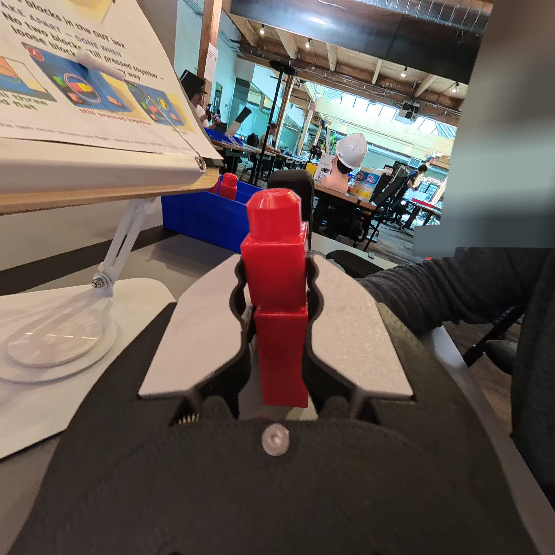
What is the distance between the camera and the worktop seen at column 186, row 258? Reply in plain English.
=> The worktop seen at column 186, row 258 is at a depth of 40.5 centimeters.
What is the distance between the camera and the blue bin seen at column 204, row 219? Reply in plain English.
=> The blue bin seen at column 204, row 219 is at a depth of 45.0 centimeters.
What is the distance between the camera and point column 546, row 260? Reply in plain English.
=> Point column 546, row 260 is at a depth of 29.3 centimeters.
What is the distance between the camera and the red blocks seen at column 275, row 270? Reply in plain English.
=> The red blocks seen at column 275, row 270 is at a depth of 11.9 centimeters.
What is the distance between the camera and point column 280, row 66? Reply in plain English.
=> Point column 280, row 66 is at a depth of 332.4 centimeters.
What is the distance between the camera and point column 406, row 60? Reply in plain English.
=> Point column 406, row 60 is at a depth of 321.2 centimeters.
